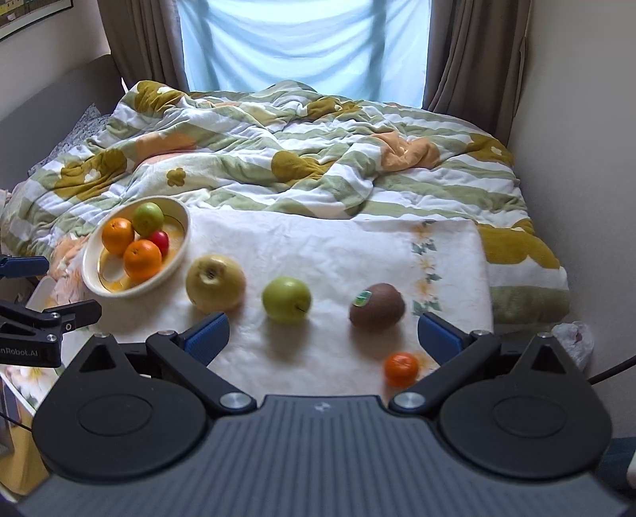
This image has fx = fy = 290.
What's the distance from my viewpoint to the point at [185, 124]?

~0.867 m

depth from camera for the point at [176, 59]

~1.182 m

Find the depth of the point at [395, 50].

~1.177 m

